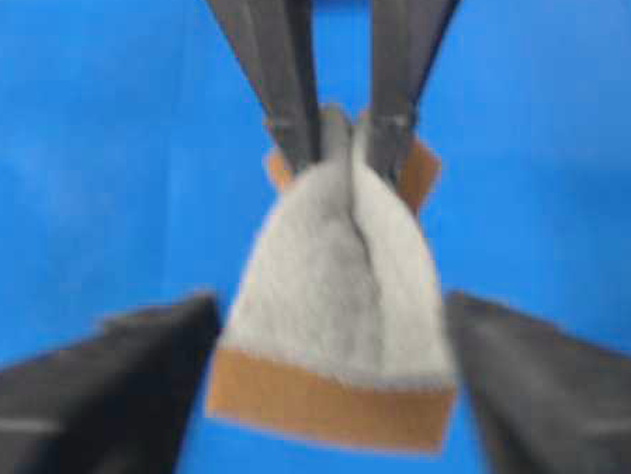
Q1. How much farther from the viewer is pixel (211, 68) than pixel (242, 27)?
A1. Close to 33.9 centimeters.

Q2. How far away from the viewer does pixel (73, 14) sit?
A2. Roughly 63.0 centimeters from the viewpoint.

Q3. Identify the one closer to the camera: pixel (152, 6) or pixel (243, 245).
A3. Closer: pixel (243, 245)

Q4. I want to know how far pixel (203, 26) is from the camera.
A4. The depth is 61.5 centimeters.

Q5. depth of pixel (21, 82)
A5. Maybe 58.3 centimeters.

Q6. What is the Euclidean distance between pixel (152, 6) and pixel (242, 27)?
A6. Best guess: 41.1 centimeters.

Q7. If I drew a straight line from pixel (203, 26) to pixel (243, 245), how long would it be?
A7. approx 19.8 centimeters

